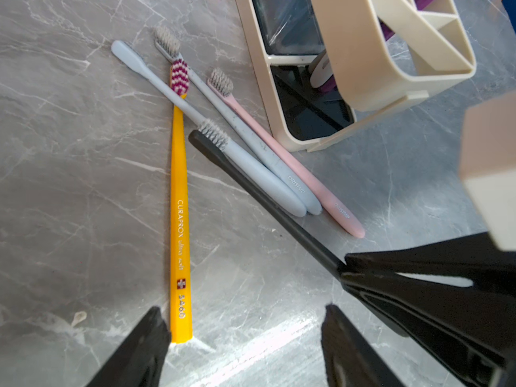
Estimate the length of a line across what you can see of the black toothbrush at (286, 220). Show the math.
Actual size ~ 12.9 cm
Endpoints: (191, 132), (341, 272)
Apparent size = sqrt((341 - 191)**2 + (272 - 132)**2) = 205 px
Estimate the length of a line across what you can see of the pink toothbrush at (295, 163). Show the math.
Actual size ~ 18.2 cm
Endpoints: (211, 74), (364, 236)
Apparent size = sqrt((364 - 211)**2 + (236 - 74)**2) = 223 px
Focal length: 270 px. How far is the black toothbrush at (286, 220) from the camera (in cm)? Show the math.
Distance from the camera = focal length * actual size / apparent size = 270 * 12.9 / 205 = 17.0 cm
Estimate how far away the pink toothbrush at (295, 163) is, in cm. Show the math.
Distance from the camera = focal length * actual size / apparent size = 270 * 18.2 / 223 = 22.0 cm
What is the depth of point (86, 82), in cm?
18.2
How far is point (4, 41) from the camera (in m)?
0.169
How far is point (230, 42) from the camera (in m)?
0.235
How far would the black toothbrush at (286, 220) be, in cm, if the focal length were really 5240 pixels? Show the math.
Distance from the camera = focal length * actual size / apparent size = 5240 * 12.9 / 205 = 329.7 cm
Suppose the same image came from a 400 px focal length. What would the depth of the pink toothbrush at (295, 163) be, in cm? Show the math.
Distance from the camera = focal length * actual size / apparent size = 400 * 18.2 / 223 = 32.6 cm
